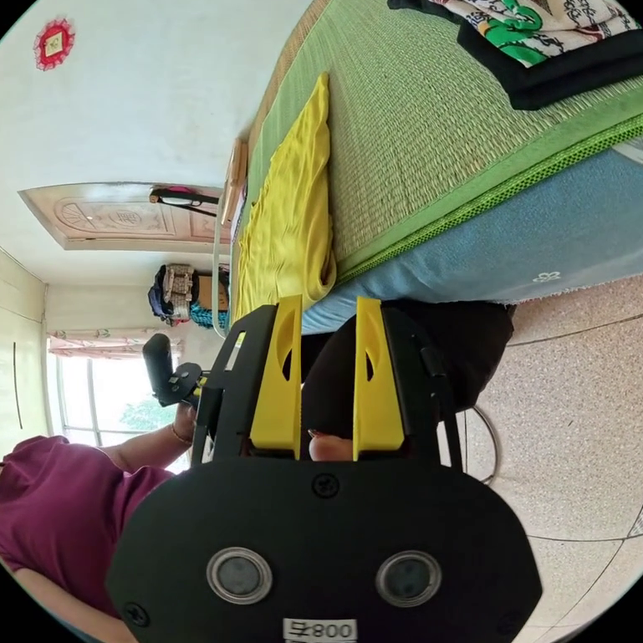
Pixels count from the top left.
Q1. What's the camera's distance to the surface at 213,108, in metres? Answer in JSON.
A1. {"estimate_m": 0.728}

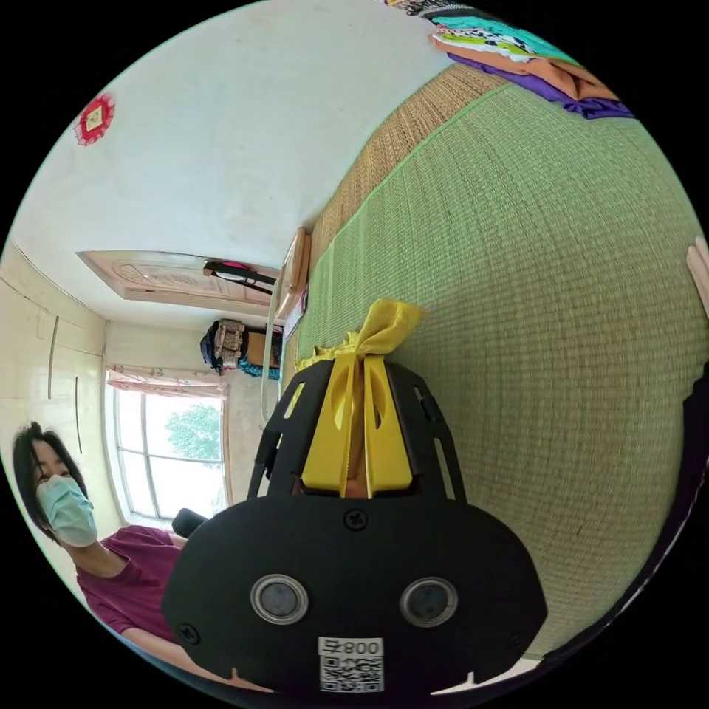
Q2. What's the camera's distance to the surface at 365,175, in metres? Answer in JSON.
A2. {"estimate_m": 0.428}

